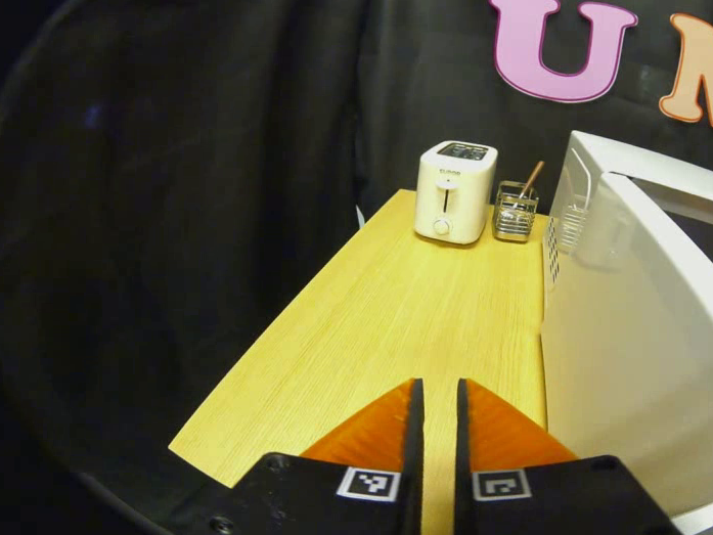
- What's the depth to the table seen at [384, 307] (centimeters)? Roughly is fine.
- About 43 centimeters from the camera.
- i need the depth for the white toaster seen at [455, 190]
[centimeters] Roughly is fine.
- It's about 50 centimeters away.
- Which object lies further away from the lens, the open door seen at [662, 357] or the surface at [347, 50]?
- That's the surface at [347, 50].
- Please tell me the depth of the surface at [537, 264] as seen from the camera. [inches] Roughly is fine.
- 20 inches or so.
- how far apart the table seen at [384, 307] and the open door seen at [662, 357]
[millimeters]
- I'd say 342 millimeters.
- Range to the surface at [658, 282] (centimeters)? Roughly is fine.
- Depth: 12 centimeters.
